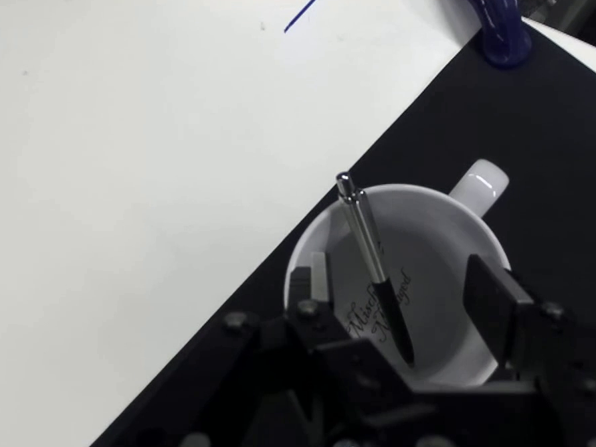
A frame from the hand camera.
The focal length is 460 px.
The surface at 109,302 sits 30 cm from the camera.
Ranking the surface at 330,198 and the surface at 561,374 by depth, the farther comes out as the surface at 330,198.
Of the surface at 457,154 and the surface at 38,67, the camera is closer to the surface at 457,154.
Compared with the surface at 553,176, the surface at 5,164 is farther from the lens by 5 cm.
The distance from the surface at 38,67 to the surface at 561,374 is 38 cm.
From the surface at 457,154 to the surface at 330,198 it is 8 cm.
